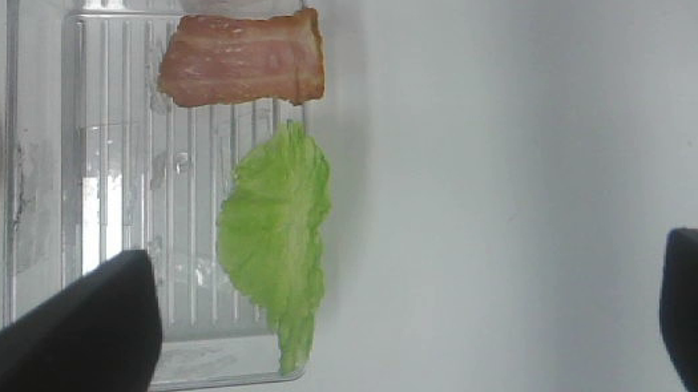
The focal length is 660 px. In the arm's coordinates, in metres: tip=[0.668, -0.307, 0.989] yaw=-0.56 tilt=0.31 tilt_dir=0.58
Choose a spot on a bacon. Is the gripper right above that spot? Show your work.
Bacon: at (221, 60)
Where the gripper would land: (328, 133)
Error right in the picture ≈ -0.055 m
Error up in the picture ≈ 0.040 m
Picture right, in the arm's axes = (cos(yaw), sin(yaw)) = (cos(-0.56), sin(-0.56)) = (0.847, -0.531)
Picture up, in the arm's axes = (-sin(yaw), cos(yaw)) = (0.531, 0.847)
Move = error right * picture right + error up * picture up = -0.055 * (0.847, -0.531) + 0.040 * (0.531, 0.847) = (-0.025, 0.063) m
New position = tip + move = (0.668, -0.307) + (-0.025, 0.063) = (0.643, -0.244) m
Length of the move = sqrt((-0.025)^2 + 0.063^2) = 0.068 m
Lined up (within 0.02 m)? 0.068 >= 0.02, so no
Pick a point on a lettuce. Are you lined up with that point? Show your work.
Lettuce: at (274, 210)
Where the gripper would land: (328, 133)
Error right in the picture ≈ -0.028 m
Error up in the picture ≈ -0.036 m
Picture right, in the arm's axes = (cos(yaw), sin(yaw)) = (cos(-0.56), sin(-0.56)) = (0.847, -0.531)
Picture up, in the arm's axes = (-sin(yaw), cos(yaw)) = (0.531, 0.847)
Move = error right * picture right + error up * picture up = -0.028 * (0.847, -0.531) + (-0.036) * (0.531, 0.847) = (-0.043, -0.016) m
New position = tip + move = (0.668, -0.307) + (-0.043, -0.016) = (0.625, -0.323) m
Length of the move = sqrt((-0.043)^2 + (-0.016)^2) = 0.046 m
Lined up (within 0.02 m)? 0.046 >= 0.02, so no
